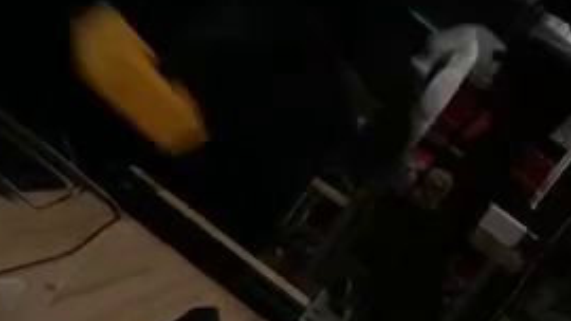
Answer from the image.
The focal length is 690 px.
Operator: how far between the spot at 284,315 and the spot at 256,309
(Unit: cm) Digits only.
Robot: 3.4
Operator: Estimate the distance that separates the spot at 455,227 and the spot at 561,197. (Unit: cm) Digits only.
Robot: 427.1
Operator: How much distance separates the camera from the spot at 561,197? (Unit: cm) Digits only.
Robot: 461.3
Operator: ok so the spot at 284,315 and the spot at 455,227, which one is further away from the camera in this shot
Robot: spot at 284,315
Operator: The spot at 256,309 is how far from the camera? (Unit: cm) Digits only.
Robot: 81.9
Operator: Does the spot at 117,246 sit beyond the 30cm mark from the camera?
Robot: yes
